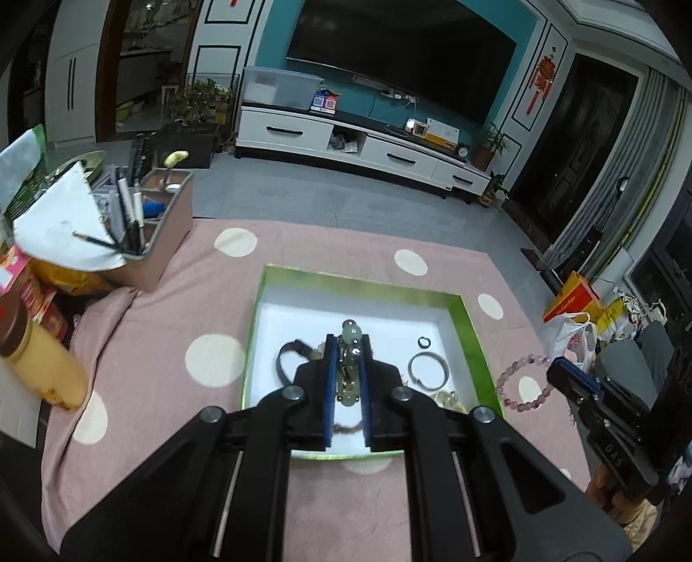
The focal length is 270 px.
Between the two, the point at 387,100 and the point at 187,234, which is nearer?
the point at 187,234

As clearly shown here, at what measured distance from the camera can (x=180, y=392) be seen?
0.223 meters

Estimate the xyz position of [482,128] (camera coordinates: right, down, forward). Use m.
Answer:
(1.219, -1.306, 1.895)

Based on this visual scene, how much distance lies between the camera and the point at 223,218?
1125 mm

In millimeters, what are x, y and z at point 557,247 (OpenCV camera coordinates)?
(1917, -239, 1843)

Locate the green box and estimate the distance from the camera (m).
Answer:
(465, 321), 0.338 m

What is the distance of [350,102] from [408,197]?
0.844m

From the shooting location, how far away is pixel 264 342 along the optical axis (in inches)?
11.85

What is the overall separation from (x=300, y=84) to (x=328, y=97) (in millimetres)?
231

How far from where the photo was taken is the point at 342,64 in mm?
1399

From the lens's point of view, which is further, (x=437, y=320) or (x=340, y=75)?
(x=340, y=75)

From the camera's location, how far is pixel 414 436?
0.060 metres

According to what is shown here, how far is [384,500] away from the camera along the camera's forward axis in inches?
7.95

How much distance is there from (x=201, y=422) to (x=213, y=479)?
0.061 ft

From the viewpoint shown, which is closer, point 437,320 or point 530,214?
point 437,320

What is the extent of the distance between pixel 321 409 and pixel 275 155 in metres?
1.827

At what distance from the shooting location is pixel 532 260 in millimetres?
1854

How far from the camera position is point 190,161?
1.307 metres
